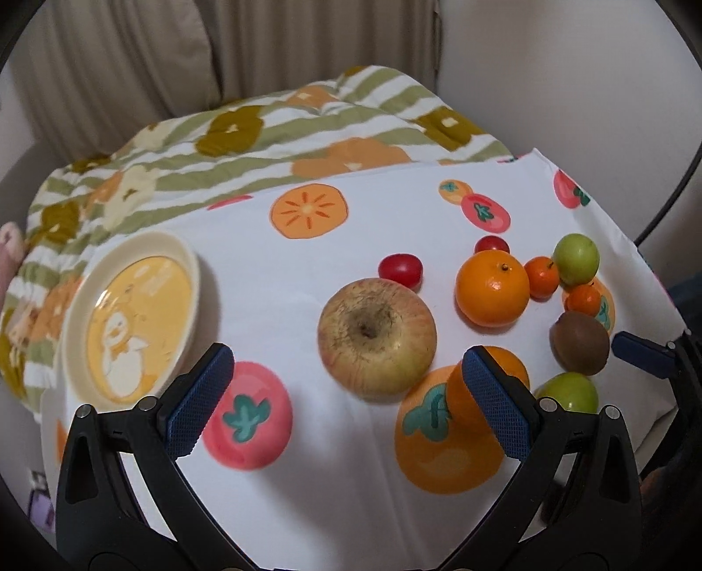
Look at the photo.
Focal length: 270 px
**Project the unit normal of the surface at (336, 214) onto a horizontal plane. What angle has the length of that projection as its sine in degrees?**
0

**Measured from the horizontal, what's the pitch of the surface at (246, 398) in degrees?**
0

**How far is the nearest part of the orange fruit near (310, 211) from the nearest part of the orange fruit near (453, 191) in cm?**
11.0

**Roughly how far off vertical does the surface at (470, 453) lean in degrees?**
89

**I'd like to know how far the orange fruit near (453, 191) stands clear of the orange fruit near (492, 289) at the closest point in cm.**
11.2

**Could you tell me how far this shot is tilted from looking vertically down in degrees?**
31

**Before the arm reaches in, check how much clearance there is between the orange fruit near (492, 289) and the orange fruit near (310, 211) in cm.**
12.7

